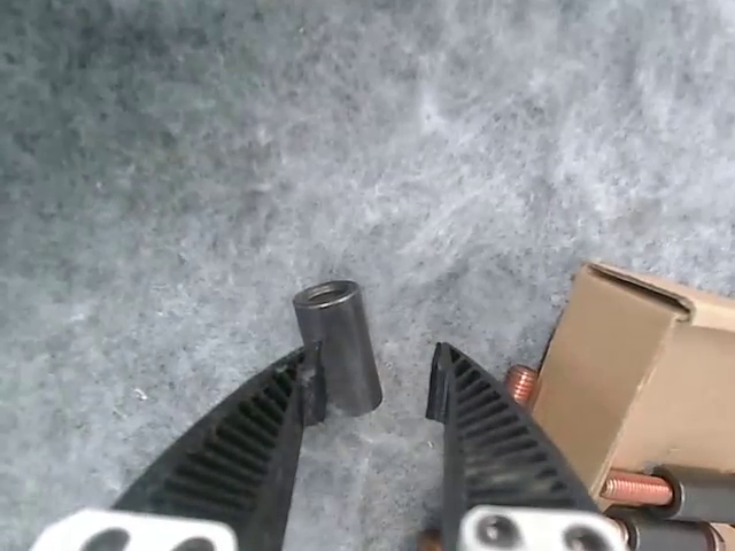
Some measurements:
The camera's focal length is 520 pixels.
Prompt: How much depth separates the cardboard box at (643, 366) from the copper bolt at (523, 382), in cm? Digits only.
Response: 3.0

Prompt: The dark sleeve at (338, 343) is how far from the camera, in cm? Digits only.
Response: 13.7

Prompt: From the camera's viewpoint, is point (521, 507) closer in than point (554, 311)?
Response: yep

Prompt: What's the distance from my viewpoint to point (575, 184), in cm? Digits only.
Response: 16.2

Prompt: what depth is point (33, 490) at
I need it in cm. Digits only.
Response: 13.4

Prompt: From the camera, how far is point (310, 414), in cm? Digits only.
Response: 11.6

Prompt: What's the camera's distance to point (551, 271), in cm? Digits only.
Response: 16.6

